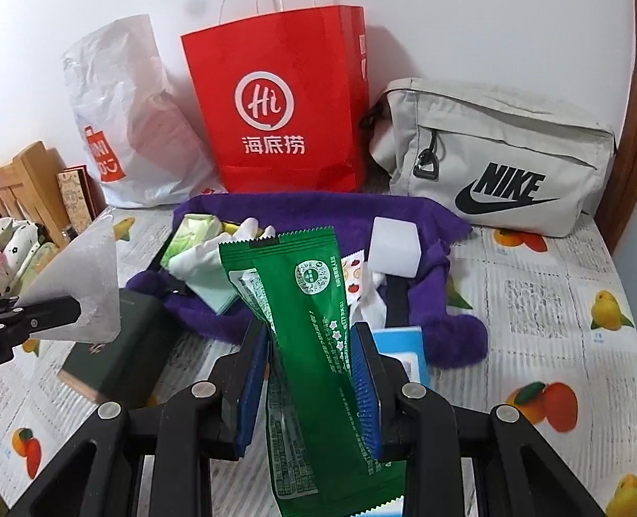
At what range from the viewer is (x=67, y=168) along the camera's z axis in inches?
29.04

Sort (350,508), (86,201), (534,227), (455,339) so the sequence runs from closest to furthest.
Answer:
(350,508)
(455,339)
(534,227)
(86,201)

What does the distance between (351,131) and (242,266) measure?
0.304 metres

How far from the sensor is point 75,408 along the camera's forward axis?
24.2cm

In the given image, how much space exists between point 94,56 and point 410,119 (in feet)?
1.469

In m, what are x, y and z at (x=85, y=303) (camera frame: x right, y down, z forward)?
(-0.156, 0.032, 0.169)

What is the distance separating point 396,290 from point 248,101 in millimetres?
304

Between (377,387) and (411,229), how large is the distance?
28.0cm

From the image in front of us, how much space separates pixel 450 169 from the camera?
0.353 metres

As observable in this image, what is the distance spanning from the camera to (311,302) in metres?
0.127

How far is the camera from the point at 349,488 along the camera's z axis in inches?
3.53

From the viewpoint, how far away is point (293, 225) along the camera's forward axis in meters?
0.422

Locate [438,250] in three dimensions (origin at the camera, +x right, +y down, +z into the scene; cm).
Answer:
(12.0, -0.8, 29.9)

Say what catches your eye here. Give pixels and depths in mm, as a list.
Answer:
- green snack packet (310, 353): 117 mm
- white glove (210, 255): 298 mm

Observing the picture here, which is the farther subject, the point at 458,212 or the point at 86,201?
the point at 86,201

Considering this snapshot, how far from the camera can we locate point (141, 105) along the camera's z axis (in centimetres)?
36.7

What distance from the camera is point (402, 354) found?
21.6cm

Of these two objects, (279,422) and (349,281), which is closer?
(279,422)
